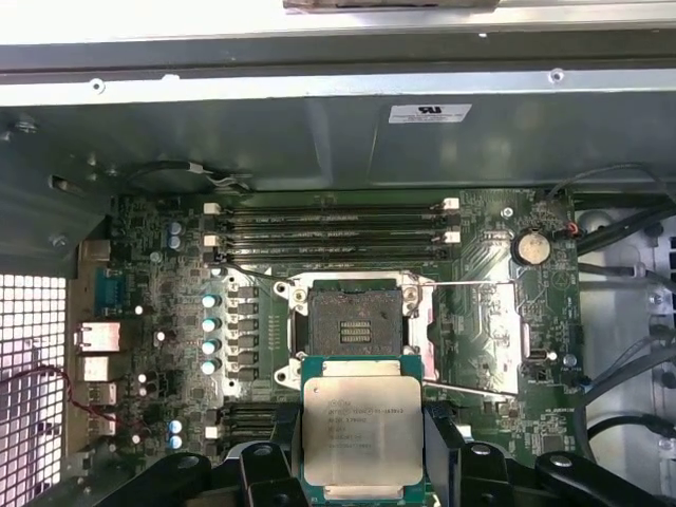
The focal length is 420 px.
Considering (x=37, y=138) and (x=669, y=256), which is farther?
(x=669, y=256)

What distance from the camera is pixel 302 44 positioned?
0.124 meters

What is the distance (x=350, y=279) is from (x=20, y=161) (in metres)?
0.177

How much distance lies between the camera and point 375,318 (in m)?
0.263

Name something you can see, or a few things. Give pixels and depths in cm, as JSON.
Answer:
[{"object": "pale silver square cpu", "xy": [360, 427], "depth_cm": 15.2}]

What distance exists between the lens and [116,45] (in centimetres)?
12.6

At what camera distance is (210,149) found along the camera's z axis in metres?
0.204

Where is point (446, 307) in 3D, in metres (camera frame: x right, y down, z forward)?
(0.070, 0.031, 0.266)

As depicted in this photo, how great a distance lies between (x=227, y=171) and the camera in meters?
0.245

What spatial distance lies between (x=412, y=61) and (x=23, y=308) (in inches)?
8.29

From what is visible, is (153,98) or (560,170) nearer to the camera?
(153,98)

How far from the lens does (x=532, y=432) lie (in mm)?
259

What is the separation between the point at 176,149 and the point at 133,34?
0.077 meters

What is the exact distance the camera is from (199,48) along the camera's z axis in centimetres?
12.5

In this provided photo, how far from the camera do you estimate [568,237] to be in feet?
0.841

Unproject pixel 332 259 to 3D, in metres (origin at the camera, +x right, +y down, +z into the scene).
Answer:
(-0.002, 0.001, 0.268)

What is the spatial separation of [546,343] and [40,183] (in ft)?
0.942

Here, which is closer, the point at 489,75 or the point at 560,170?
the point at 489,75
